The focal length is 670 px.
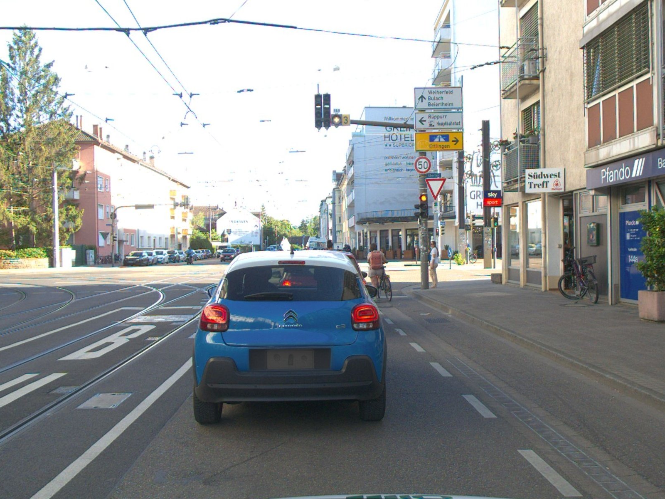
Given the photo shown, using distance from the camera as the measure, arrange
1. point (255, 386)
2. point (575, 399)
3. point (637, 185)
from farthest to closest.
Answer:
point (637, 185) > point (575, 399) > point (255, 386)

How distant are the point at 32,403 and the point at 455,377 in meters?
4.65

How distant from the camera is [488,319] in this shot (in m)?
12.9

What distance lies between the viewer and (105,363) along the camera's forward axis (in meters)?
9.26

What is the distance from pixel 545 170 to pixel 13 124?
52.6 meters

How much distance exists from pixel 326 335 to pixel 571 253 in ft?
38.8

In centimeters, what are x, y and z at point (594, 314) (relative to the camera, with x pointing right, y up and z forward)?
(508, -120, 1279)

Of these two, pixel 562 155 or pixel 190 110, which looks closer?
pixel 562 155

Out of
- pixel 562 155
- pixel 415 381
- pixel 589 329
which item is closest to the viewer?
pixel 415 381

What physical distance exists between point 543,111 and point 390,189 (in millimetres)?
55314

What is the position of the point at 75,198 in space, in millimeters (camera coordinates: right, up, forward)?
(-25705, 4881, 68619)

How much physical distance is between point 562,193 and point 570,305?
14.2 feet

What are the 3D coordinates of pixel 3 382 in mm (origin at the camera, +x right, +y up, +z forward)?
(-3904, -1509, 8177)

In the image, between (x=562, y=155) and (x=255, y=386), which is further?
(x=562, y=155)

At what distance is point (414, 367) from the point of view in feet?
28.4

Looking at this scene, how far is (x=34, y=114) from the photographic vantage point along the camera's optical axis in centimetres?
5729

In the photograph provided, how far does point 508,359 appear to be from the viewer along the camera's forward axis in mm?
9130

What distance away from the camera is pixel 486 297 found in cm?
1746

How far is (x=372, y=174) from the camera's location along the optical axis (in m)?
73.9

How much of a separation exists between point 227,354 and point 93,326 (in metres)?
8.80

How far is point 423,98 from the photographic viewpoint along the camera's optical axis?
75.8 feet

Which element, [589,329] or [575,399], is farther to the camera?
[589,329]

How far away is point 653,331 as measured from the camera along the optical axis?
9.96 m
